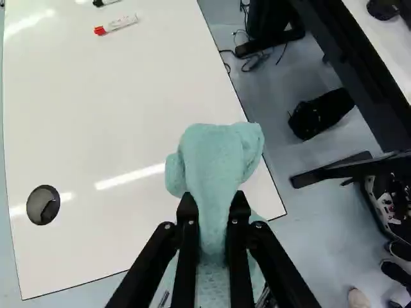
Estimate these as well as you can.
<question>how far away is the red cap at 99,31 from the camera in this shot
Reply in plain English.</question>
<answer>The red cap at 99,31 sits about 0.396 meters away.</answer>
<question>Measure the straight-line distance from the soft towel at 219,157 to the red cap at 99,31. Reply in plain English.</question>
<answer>Approximately 0.530 meters.</answer>
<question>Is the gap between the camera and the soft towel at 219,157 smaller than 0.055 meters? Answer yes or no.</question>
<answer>no</answer>
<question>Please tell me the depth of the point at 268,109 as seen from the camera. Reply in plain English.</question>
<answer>1.174 meters.</answer>
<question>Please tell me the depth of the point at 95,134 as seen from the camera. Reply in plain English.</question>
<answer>The camera is 0.360 meters from the point at 95,134.</answer>
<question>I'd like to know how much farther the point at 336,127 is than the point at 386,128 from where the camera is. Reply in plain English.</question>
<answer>By about 0.691 meters.</answer>
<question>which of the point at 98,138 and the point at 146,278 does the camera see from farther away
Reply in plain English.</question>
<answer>The point at 98,138, I'd say.</answer>
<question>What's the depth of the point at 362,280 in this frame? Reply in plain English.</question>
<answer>0.942 meters or so.</answer>
